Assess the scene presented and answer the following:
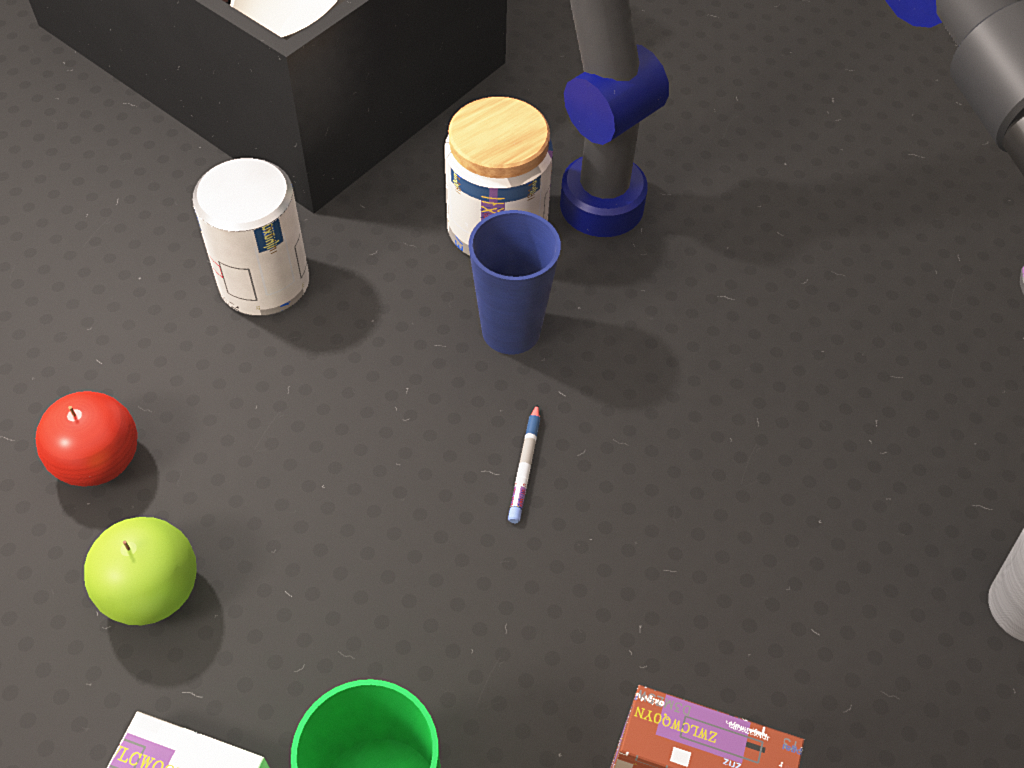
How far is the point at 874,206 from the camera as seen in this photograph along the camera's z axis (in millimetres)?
1002

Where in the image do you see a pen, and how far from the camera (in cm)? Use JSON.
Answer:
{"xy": [524, 467], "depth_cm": 83.5}

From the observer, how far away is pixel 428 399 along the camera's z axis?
0.877m

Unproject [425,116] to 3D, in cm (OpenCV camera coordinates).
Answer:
(-7.9, -24.5, 103.7)

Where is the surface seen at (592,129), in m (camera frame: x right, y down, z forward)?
(0.063, -0.199, 0.883)

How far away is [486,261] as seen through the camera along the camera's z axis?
871 millimetres

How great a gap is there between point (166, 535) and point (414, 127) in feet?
1.518

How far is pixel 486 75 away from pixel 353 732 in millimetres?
641

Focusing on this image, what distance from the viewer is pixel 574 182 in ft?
3.156

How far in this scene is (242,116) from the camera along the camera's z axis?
0.950 metres

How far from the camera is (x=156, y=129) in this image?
1.035 m

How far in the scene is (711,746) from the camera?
0.566 m

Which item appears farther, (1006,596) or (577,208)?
(577,208)

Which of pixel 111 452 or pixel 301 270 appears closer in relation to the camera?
pixel 111 452

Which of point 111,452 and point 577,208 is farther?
point 577,208

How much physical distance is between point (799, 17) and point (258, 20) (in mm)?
538

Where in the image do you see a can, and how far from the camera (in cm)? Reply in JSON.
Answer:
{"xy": [252, 235], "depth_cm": 83.5}

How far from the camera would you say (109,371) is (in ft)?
2.900

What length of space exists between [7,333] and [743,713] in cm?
63.1
